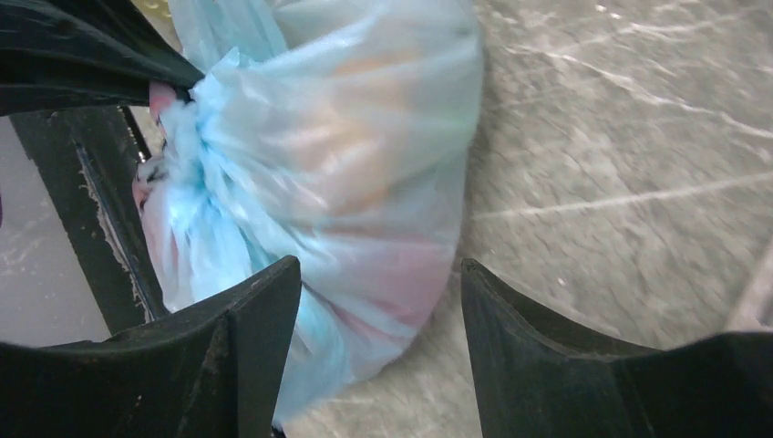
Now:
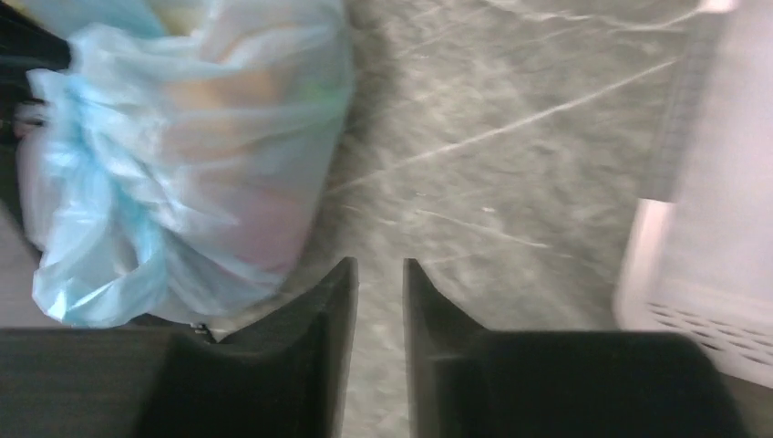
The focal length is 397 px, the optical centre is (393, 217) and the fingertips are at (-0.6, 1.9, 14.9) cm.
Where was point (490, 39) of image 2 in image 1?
[597, 111]
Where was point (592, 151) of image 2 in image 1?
[683, 244]
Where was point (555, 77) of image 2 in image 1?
[659, 163]
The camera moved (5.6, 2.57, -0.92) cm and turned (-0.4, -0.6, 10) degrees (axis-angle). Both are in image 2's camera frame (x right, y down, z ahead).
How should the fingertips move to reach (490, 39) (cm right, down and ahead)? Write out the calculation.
In image 1: (597, 111)
Lens distortion: small
Without the rotation = (597, 111) rotated by (0.4, 0.6, -10) degrees = (581, 73)
Disparity in x = 581 − 490 = 91 px
Pixels from centre = 581 − 393 = 188 px
Depth = (focal length × move right − pixels from centre × move ahead) ÷ disparity = (397 × 5.6 − 188 × (-0.92)) ÷ 91 = (2223.2 − (-172.96)) ÷ 91 = 2396.16 ÷ 91 = 26.3 cm
Right of the camera = (x − centre x) × depth ÷ focal length = (490 − 393) × 26.3 ÷ 397 = 6.4 cm
Down from the camera = (y − centre y) × depth ÷ focal length = (39 − 217) × 26.3 ÷ 397 = -11.8 cm
Offset = (right, down, depth) − fingertips = (6.4, -11.8, 26.3) − (-0.6, 1.9, 14.9) = (7.0, -13.7, 11.4) cm
If I closed now, would that point be between the fingertips? no
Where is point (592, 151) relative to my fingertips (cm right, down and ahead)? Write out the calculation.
In image 1: (683, 244)
Lens distortion: small
Without the rotation = (683, 244) rotated by (0.4, 0.6, -10) degrees = (689, 190)
Disparity in x = 689 − 592 = 97 px
Pixels from centre = 689 − 393 = 296 px
Depth = (focal length × move right − pixels from centre × move ahead) ÷ disparity = (397 × 5.6 − 296 × (-0.92)) ÷ 97 = (2223.2 − (-272.32)) ÷ 97 = 2495.52 ÷ 97 = 25.7 cm
Right of the camera = (x − centre x) × depth ÷ focal length = (592 − 393) × 25.7 ÷ 397 = 12.9 cm
Down from the camera = (y − centre y) × depth ÷ focal length = (151 − 217) × 25.7 ÷ 397 = -4.3 cm
Offset = (right, down, depth) − fingertips = (12.9, -4.3, 25.7) − (-0.6, 1.9, 14.9) = (13.5, -6.2, 10.8) cm
If I closed now, would that point be between the fingertips? no
